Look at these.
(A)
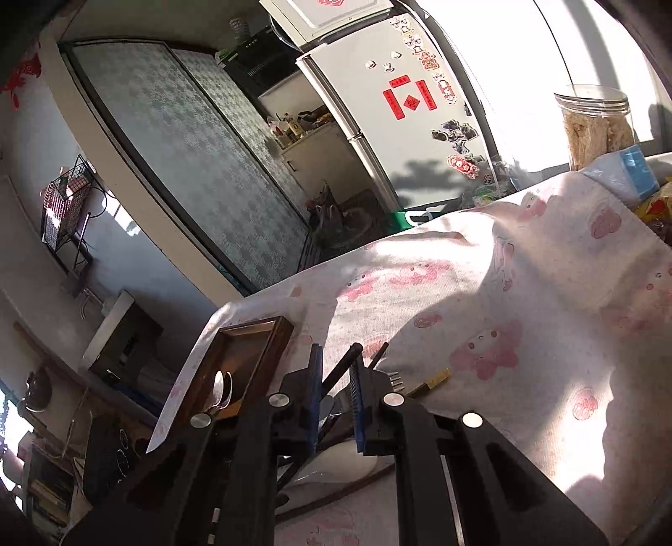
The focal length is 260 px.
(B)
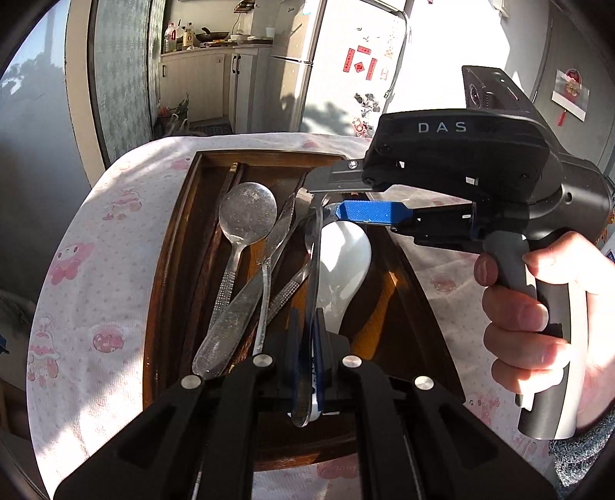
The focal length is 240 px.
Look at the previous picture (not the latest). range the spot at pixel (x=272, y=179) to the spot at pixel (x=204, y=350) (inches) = 60
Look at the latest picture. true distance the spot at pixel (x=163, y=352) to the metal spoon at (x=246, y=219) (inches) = 4
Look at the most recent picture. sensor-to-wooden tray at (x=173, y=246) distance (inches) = 6
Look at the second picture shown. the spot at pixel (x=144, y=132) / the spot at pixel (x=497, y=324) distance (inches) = 64
